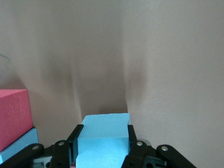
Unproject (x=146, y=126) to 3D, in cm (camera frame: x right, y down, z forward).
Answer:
(4.9, 5.9, 19.5)

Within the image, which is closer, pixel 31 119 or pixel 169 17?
pixel 169 17

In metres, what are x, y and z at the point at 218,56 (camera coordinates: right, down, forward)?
(0.133, -0.037, 0.170)

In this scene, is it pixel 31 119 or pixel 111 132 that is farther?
pixel 31 119

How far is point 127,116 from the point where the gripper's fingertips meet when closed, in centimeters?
3.8

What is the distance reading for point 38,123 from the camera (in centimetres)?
21.0

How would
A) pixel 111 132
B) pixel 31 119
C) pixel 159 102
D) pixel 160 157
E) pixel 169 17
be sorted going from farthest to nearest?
pixel 31 119 → pixel 159 102 → pixel 169 17 → pixel 111 132 → pixel 160 157

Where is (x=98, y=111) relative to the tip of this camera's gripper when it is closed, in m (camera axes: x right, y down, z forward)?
(-0.011, -0.025, 0.033)

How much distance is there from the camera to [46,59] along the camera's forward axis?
189 mm

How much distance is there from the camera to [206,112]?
185 mm

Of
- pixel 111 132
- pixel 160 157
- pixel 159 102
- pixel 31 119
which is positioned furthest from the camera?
pixel 31 119

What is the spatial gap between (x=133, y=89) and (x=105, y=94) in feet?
0.126

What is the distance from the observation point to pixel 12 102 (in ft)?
0.571

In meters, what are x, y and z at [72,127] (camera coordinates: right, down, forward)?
(-0.062, 0.064, 0.206)

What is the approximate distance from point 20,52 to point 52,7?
7.8 centimetres

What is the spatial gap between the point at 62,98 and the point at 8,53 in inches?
3.92

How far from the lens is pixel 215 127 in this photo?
18.7 centimetres

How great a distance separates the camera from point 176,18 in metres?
0.166

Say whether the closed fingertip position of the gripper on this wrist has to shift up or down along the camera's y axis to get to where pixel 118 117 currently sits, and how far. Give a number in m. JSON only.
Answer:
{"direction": "up", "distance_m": 0.023}

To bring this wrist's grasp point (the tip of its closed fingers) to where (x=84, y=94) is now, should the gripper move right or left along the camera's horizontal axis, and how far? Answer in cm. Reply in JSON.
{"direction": "left", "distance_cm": 3.1}

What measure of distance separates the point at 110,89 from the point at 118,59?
0.043 metres

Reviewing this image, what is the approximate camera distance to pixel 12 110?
0.173 meters

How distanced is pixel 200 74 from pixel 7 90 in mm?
268

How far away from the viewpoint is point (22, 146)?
7.19 inches

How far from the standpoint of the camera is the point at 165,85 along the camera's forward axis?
18.2cm

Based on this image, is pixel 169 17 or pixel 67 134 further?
pixel 67 134

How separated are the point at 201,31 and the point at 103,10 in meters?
0.125
